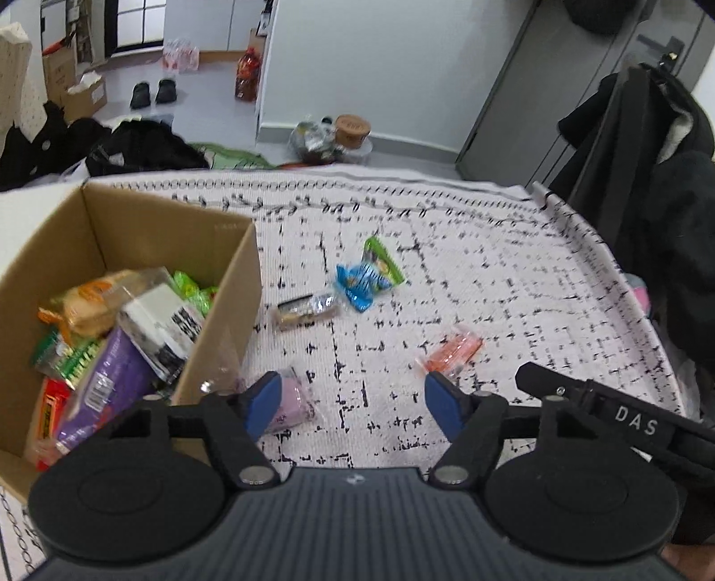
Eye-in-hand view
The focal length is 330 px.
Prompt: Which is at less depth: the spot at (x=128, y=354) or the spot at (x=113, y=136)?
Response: The spot at (x=128, y=354).

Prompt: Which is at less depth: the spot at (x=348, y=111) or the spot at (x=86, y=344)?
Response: The spot at (x=86, y=344).

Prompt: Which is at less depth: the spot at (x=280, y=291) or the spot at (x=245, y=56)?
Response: The spot at (x=280, y=291).

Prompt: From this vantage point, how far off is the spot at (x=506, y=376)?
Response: Approx. 28.1cm.

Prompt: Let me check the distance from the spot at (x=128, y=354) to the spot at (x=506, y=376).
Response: Approx. 30.4cm.

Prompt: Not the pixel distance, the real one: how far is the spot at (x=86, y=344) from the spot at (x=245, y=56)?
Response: Approx. 165.1cm.

